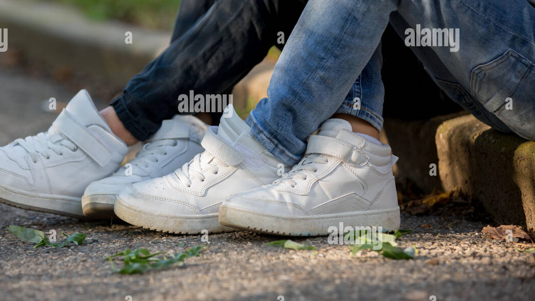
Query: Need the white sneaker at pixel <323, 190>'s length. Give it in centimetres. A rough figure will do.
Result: Roughly 24 centimetres at its longest.
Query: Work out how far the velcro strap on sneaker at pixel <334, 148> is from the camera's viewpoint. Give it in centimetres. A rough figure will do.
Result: Somewhere near 135 centimetres.
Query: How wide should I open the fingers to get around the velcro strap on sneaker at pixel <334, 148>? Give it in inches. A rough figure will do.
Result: roughly 1 inch
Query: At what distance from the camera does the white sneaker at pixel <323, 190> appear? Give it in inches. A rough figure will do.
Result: 53 inches or so.
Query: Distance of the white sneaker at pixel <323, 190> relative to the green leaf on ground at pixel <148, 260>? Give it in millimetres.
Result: About 243 millimetres apart.
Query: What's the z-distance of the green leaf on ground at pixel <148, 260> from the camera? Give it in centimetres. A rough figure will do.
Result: The green leaf on ground at pixel <148, 260> sits about 130 centimetres away.
